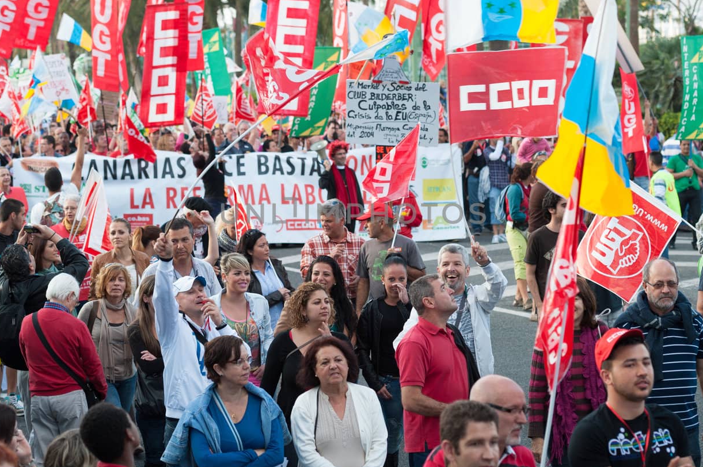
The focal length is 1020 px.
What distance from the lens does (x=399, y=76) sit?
1089cm

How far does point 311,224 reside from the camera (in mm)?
16266

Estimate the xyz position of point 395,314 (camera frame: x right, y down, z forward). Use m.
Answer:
(0.29, 0.53, 6.75)

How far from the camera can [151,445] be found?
627cm

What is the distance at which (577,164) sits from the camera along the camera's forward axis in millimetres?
4799

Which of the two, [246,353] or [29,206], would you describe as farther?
[29,206]

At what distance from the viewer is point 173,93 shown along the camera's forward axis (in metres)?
13.0

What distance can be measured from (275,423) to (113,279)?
6.41 ft

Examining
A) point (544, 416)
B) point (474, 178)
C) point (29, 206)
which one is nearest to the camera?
point (544, 416)

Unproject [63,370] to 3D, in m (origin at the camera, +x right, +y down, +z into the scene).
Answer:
(-1.67, 0.80, 5.94)

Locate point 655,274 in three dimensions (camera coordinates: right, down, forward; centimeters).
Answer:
(167, 22, 561)

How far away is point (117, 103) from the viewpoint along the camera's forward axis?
18.6 metres

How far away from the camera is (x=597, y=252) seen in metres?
7.22

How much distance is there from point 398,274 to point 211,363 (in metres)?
2.05

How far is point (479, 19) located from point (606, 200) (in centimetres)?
537

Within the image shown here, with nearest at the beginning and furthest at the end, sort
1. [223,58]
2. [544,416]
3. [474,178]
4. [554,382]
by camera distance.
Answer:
1. [554,382]
2. [544,416]
3. [474,178]
4. [223,58]

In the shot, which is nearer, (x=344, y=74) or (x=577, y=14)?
(x=344, y=74)

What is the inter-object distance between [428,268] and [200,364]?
8855 mm

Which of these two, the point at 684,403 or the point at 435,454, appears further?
the point at 684,403

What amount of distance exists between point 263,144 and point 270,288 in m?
12.0

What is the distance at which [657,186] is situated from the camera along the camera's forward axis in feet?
44.7

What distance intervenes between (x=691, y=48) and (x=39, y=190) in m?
11.8

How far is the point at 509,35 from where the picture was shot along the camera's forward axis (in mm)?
9999
